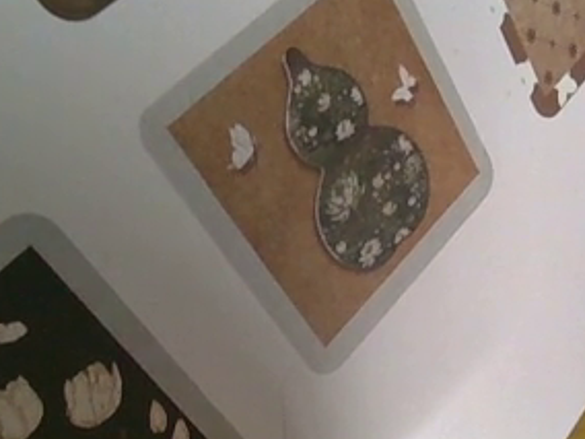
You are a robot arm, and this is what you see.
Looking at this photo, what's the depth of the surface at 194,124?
8.5 cm
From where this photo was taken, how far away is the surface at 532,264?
11.9 cm
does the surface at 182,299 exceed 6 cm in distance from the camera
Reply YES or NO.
YES
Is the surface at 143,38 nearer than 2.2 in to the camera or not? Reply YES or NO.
NO
